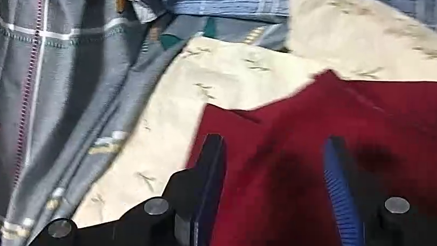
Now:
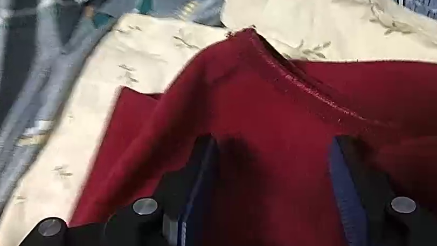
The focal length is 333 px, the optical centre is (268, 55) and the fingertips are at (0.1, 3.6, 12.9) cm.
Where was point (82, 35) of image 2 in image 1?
[152, 54]
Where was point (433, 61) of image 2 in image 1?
out of view
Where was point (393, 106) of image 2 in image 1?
[431, 119]
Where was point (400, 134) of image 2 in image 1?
[435, 143]
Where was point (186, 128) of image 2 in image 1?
[271, 142]
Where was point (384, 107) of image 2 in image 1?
[424, 120]
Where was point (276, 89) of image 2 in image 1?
[338, 106]
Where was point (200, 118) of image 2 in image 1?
[280, 134]
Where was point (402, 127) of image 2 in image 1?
out of view
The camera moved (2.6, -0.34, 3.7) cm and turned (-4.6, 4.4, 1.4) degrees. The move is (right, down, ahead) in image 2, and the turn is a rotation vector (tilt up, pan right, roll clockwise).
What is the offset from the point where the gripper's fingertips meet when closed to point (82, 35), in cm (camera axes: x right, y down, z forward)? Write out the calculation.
Same point in image 1: (152, 54)
Lens distortion: too large to triangulate
Estimated depth ~ 22.9 cm
Right of the camera ~ -14.4 cm
Down from the camera ~ -1.5 cm
From the fingertips = (right, down, depth) - fingertips = (-14.4, -1.5, 22.9) - (0.1, 3.6, 12.9) = (-14.5, -5.1, 10.0) cm
Between the fingers? no
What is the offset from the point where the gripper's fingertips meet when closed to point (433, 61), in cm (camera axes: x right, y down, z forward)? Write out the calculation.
Same point in image 1: out of view, so can't triangulate
Estimated depth ~ 14.5 cm
Right of the camera ~ 7.9 cm
Down from the camera ~ 0.3 cm
From the fingertips = (right, down, depth) - fingertips = (7.9, 0.3, 14.5) - (0.1, 3.6, 12.9) = (7.8, -3.3, 1.6) cm
Between the fingers? no
